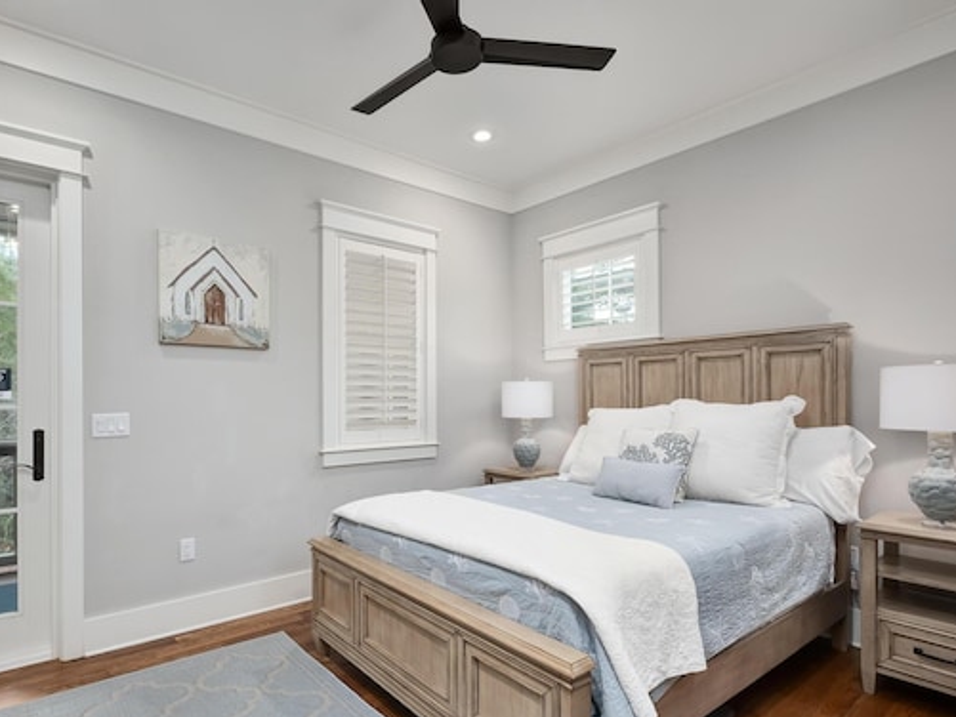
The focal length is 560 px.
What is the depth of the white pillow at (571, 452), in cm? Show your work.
Opposite edges: (582, 424), (561, 479)
True size: about 36.6 cm
Size in the image = sqrt((582 - 561)^2 + (479 - 424)^2) = 59 px
Distance = focal length * true size / size in the image = 560 * 36.6 / 59 = 347.4 cm
